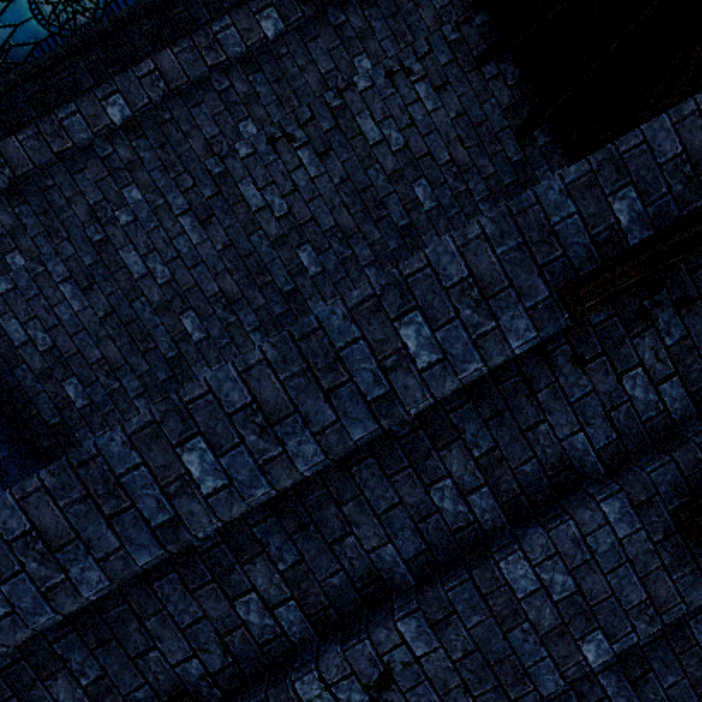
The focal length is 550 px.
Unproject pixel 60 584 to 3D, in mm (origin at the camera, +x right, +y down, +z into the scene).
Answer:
(-1705, 1392, 3470)

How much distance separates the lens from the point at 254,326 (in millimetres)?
6612

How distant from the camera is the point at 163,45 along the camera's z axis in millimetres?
6594

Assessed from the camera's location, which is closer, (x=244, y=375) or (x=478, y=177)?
(x=244, y=375)

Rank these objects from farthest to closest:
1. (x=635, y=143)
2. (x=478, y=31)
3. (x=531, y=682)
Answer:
(x=478, y=31) → (x=531, y=682) → (x=635, y=143)

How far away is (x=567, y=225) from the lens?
3180 millimetres

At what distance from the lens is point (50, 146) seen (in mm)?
6467

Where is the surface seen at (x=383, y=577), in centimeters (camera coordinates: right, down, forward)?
(23, 153, 370)

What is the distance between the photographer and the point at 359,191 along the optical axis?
644 centimetres

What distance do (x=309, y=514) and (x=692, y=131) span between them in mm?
3383

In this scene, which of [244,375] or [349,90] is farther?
[349,90]

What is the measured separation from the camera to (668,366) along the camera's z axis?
3509 millimetres

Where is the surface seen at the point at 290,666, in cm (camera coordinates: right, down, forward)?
(-38, 207, 364)

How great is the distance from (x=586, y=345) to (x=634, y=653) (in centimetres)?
223

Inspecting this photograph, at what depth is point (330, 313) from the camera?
3277 millimetres

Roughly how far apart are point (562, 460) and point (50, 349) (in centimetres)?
582

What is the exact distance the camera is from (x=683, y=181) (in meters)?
3.13

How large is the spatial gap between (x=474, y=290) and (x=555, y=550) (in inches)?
67.6

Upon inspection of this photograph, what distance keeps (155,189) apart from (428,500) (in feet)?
16.0

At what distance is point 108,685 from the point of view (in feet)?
12.5

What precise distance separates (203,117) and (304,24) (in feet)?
5.07

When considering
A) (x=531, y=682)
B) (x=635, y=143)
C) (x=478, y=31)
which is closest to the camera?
(x=635, y=143)

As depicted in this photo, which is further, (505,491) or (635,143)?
(505,491)
